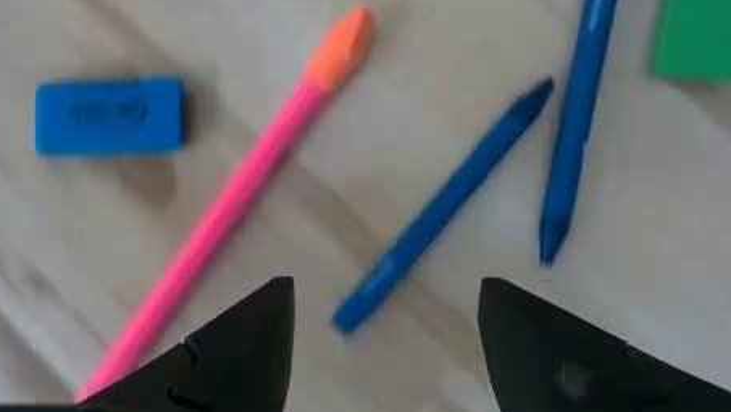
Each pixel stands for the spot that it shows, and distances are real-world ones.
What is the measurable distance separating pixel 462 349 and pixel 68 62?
150mm

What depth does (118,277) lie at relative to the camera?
0.159m

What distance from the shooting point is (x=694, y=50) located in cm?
13.9

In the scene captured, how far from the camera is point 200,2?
6.26 inches

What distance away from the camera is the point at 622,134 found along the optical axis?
0.483ft

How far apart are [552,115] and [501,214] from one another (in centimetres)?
3.1

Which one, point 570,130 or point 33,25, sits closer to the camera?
point 570,130

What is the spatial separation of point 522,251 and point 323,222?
0.188 ft

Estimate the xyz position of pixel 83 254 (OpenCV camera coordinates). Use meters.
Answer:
(-0.089, 0.015, 0.160)

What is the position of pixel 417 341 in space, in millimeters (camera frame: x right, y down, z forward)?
(15, 39, 150)

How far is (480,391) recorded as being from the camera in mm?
148

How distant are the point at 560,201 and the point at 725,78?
0.052 meters

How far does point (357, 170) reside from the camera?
0.503 ft

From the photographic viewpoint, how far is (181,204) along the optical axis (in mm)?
158

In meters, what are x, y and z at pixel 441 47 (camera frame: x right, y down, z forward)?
(0.022, -0.046, 0.152)

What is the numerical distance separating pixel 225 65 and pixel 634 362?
0.439 ft

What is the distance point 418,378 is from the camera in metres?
0.150

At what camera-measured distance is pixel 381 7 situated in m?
0.154
